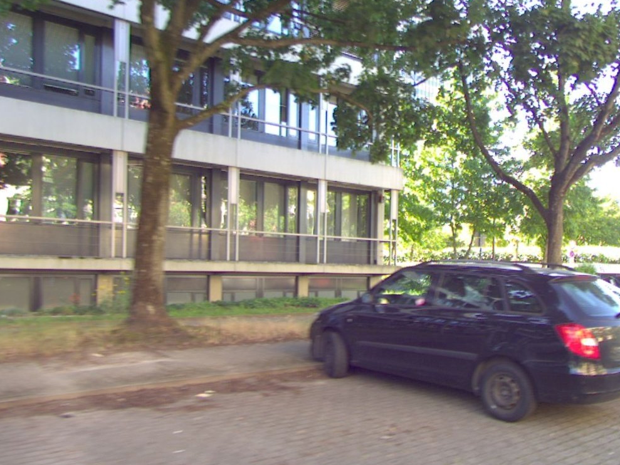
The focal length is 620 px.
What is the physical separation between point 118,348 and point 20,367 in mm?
1450

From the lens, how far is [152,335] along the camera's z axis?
878 centimetres

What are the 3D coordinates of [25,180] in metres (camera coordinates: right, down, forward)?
(-8.06, -1.40, 17.87)

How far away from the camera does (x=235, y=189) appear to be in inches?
784

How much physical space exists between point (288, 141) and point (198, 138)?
15.2ft

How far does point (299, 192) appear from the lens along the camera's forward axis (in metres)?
23.0

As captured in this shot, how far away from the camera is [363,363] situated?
297 inches

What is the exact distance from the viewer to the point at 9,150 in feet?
55.4

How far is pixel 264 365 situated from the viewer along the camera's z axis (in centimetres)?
774

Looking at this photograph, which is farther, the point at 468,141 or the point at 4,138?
the point at 468,141

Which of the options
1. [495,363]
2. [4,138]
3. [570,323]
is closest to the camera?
[570,323]

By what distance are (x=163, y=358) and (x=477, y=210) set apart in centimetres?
2116

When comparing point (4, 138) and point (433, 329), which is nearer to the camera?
point (433, 329)

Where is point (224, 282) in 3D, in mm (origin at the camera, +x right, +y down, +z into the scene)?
(-2865, 1615, 20946)

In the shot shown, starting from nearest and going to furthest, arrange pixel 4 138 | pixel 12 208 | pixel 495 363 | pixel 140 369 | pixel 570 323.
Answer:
1. pixel 570 323
2. pixel 495 363
3. pixel 140 369
4. pixel 4 138
5. pixel 12 208

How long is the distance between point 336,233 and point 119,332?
14.4 m

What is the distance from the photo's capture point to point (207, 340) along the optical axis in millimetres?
9186

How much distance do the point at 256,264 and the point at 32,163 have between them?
713 centimetres

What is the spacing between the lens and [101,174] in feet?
60.2

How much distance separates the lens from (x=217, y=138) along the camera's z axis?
766 inches

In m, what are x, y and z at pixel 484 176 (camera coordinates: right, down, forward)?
(7.84, -2.41, 27.98)

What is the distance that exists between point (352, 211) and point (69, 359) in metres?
18.6

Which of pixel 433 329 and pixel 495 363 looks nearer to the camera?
pixel 495 363
